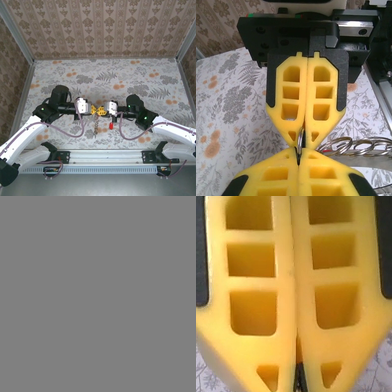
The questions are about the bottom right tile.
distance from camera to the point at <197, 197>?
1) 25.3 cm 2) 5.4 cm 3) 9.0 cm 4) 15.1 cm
3) 9.0 cm
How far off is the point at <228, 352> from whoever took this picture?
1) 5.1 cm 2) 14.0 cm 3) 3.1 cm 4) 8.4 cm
4) 8.4 cm
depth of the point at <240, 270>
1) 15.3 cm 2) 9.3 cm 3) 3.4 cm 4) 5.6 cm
2) 9.3 cm
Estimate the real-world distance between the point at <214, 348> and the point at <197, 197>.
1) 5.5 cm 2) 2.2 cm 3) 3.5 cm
3) 3.5 cm
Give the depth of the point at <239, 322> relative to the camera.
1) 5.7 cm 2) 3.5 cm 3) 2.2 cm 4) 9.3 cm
4) 9.3 cm
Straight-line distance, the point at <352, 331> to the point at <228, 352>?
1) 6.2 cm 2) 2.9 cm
2) 2.9 cm
